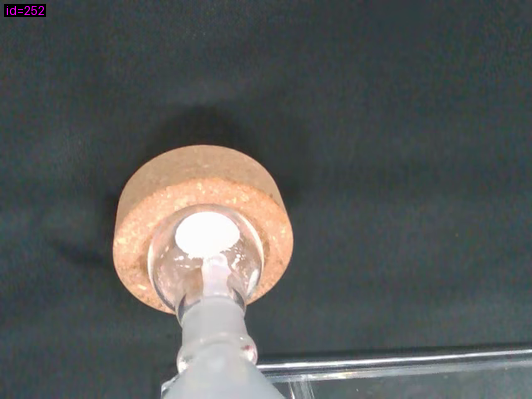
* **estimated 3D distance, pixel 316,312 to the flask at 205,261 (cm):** 11.5
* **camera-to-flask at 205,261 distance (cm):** 20.0
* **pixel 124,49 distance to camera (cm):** 19.3
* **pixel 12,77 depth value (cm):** 19.2
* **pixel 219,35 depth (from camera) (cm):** 19.5
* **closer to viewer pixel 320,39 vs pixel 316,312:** pixel 320,39
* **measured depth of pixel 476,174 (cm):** 25.3
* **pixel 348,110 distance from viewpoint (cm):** 22.2
